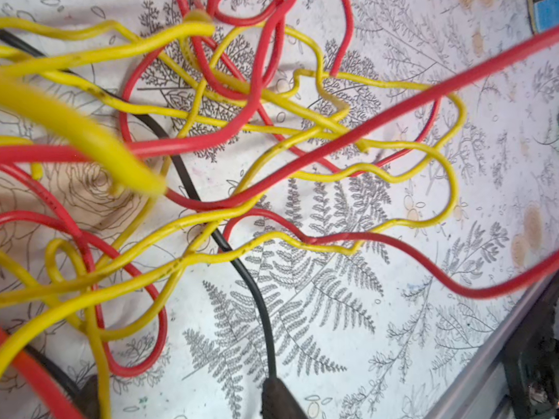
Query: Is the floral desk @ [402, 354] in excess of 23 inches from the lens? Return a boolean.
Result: False
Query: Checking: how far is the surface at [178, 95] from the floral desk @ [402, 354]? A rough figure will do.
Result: 7 inches.
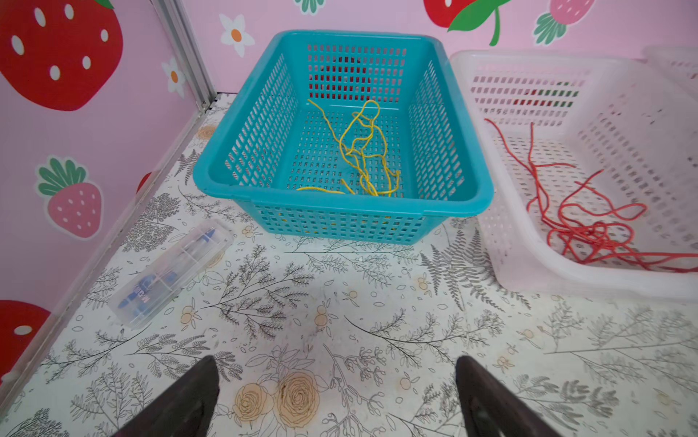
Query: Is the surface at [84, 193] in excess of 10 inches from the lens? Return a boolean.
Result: True
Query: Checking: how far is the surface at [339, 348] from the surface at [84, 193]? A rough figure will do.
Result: 15 inches.
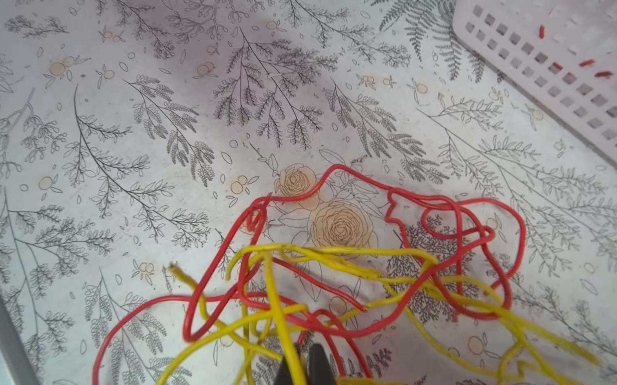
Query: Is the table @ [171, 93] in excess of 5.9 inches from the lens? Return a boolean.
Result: True
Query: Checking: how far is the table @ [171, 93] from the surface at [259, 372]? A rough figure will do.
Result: 8 inches.
